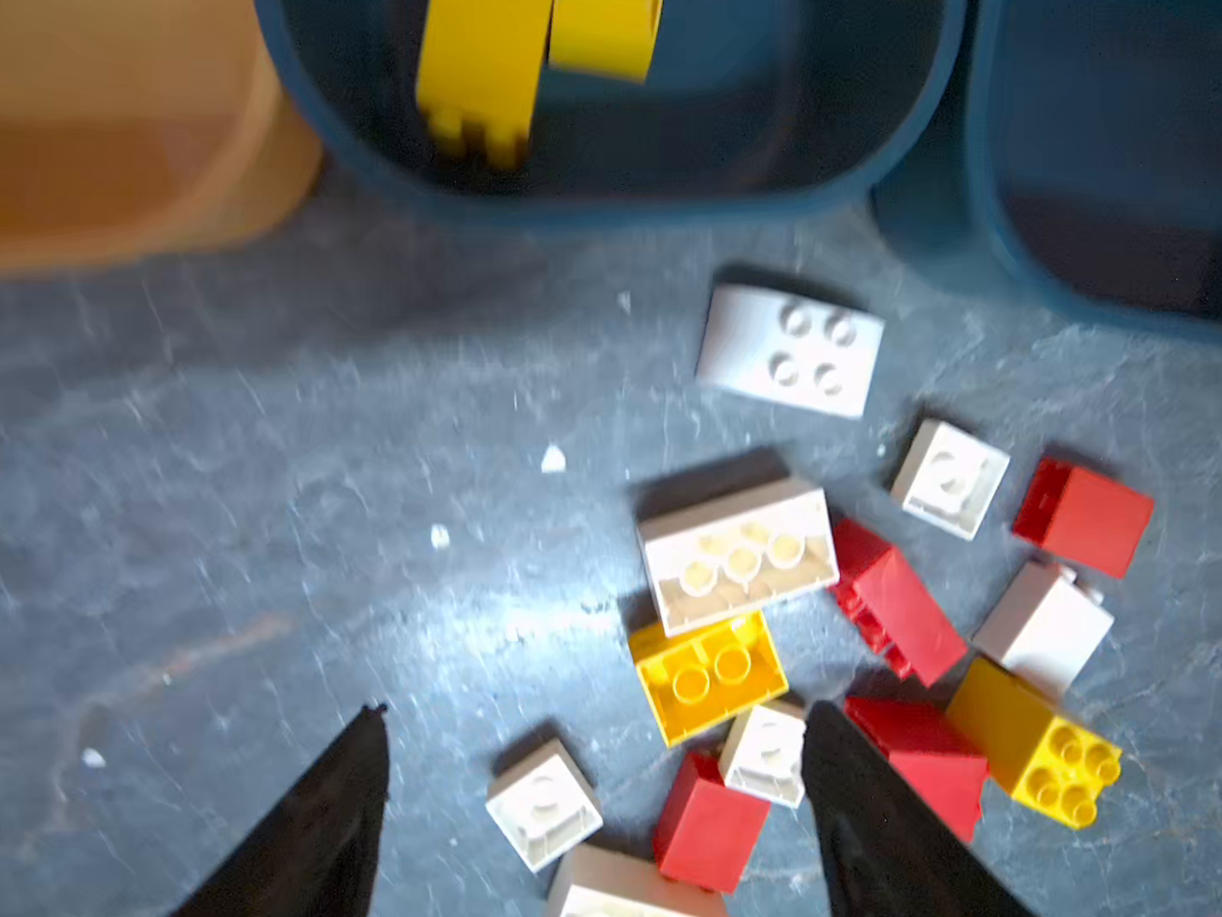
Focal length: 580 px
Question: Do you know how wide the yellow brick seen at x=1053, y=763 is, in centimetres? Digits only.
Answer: 3.2

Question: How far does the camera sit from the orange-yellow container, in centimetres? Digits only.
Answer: 17.9

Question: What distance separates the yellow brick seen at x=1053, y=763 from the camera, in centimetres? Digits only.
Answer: 20.4

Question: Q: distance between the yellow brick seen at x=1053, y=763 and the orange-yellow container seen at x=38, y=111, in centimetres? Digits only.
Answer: 39.1

